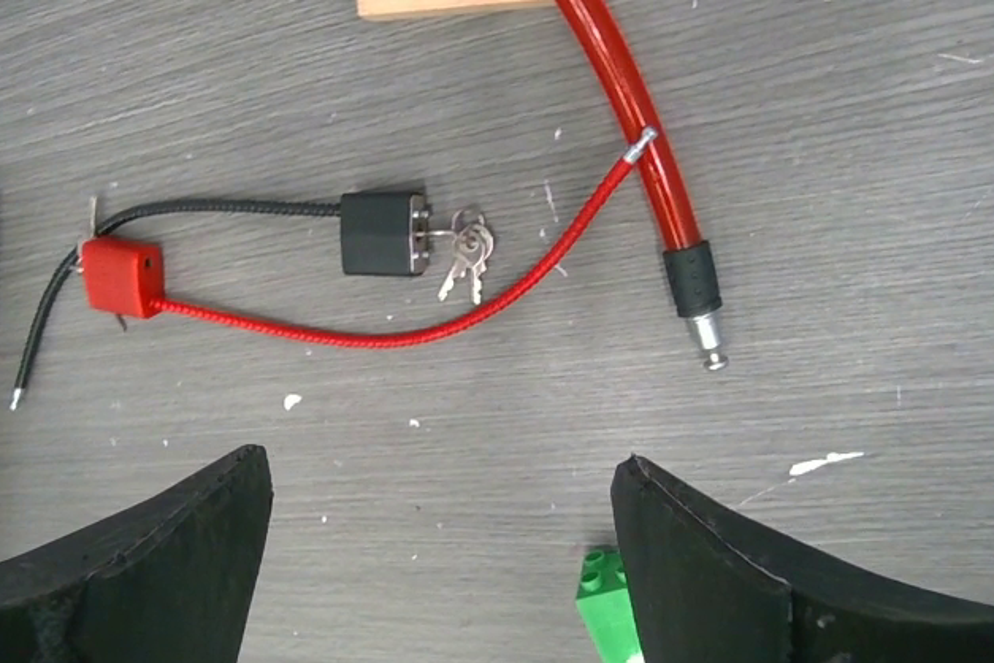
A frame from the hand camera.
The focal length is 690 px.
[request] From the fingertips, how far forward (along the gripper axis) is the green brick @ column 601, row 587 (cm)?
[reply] Roughly 3.3 cm.
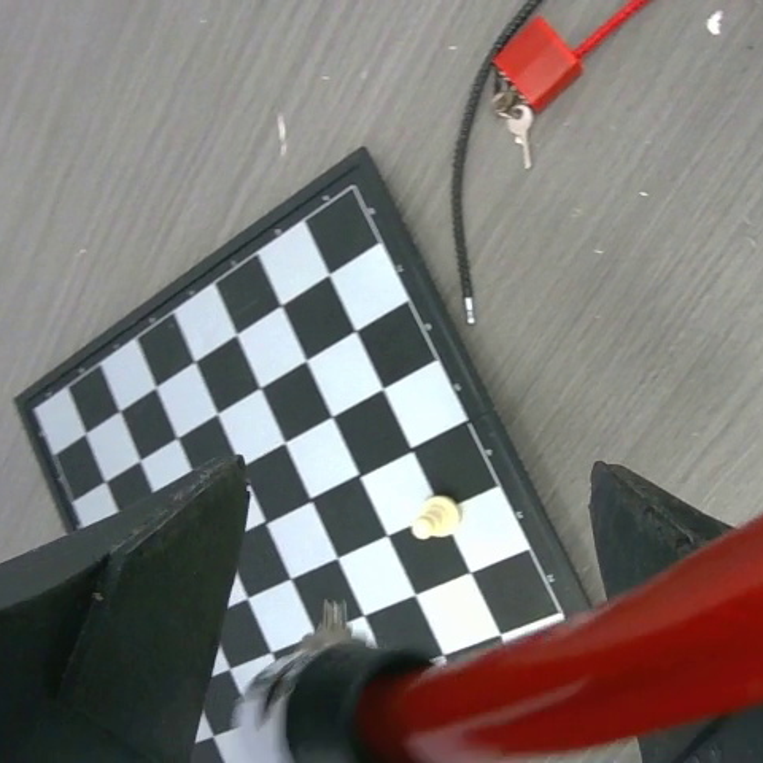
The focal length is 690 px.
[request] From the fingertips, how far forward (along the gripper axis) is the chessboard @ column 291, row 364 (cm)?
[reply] Roughly 18.0 cm.
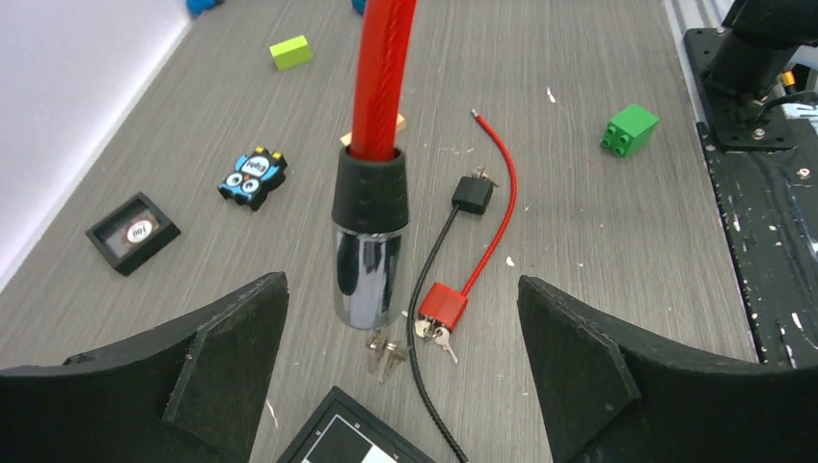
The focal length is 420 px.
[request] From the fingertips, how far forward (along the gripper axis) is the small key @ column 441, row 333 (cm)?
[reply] Roughly 8.0 cm.
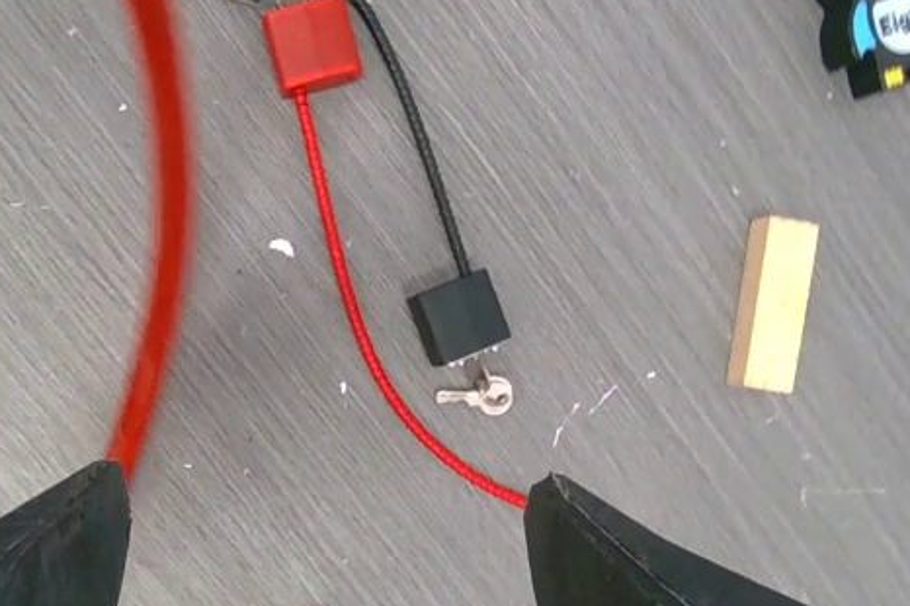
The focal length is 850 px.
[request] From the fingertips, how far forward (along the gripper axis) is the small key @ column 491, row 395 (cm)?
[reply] Roughly 14.4 cm.
